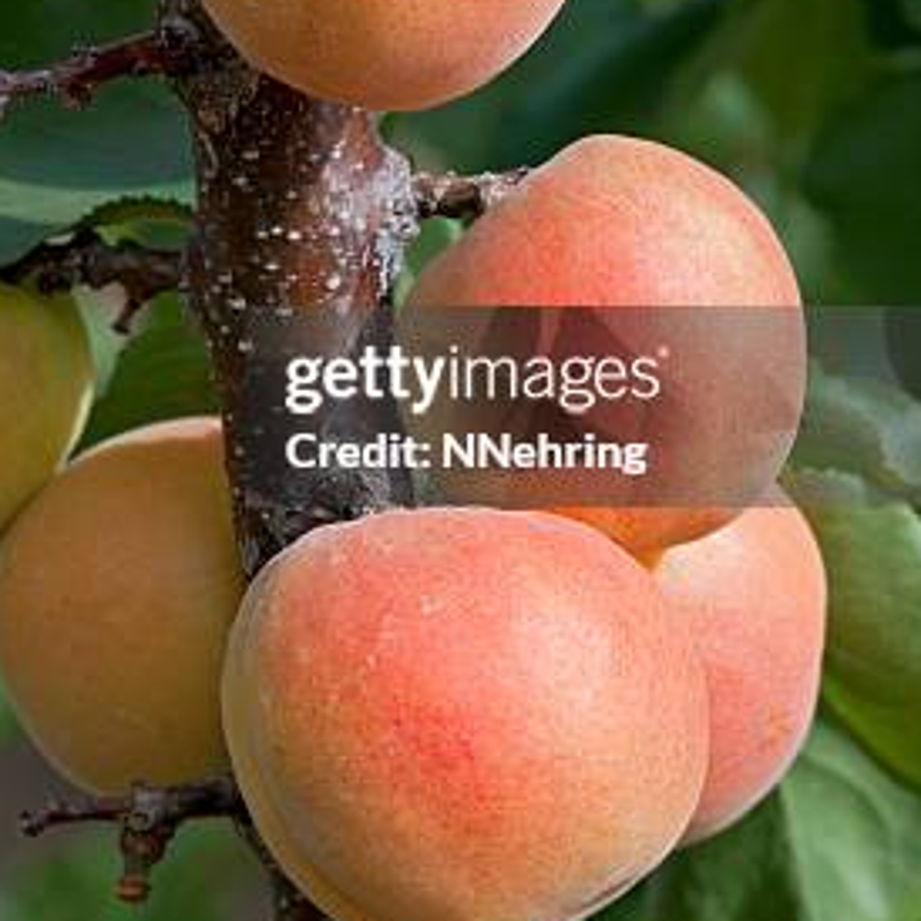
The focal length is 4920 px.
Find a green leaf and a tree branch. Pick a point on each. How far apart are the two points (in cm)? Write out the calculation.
Green leaf: at (38, 136), depth ≈ 57.5 cm
Tree branch: at (142, 825), depth ≈ 51.8 cm
Difference across the image ≈ 7.3 cm
Depth difference = 57.5 − 51.8 = 5.7 cm
Total distance = √(difference across the image² + depth difference²) = √(7.3² + 5.7²) = 9.3 cm
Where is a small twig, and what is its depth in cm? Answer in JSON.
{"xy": [52, 82], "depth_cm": 50.8}
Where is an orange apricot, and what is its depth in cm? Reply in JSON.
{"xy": [462, 727], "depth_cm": 47.8}
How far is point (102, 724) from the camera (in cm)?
54.5
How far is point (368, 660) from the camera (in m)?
0.48
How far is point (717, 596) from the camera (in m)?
0.52
